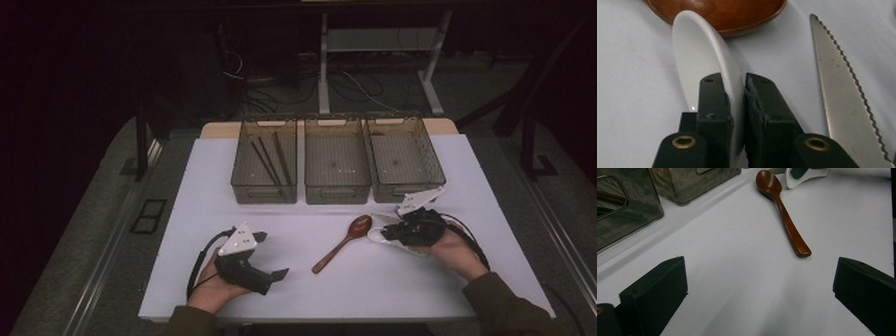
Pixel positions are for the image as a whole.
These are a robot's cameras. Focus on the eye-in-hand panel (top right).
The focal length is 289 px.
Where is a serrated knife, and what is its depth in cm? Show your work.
Location: (838, 89)
Endpoints: (826, 119), (865, 102)
Apparent span = sqrt((865 - 826)^2 + (119 - 102)^2) = 43 px
Actual span ≈ 1.8 cm
Depth = focal length * actual span / apparent span = 289 * 1.8 / 43 = 12.1 cm
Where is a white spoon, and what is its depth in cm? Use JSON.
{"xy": [699, 52], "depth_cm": 10.0}
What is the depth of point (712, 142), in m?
0.07
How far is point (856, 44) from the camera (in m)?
0.13
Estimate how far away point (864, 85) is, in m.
0.12
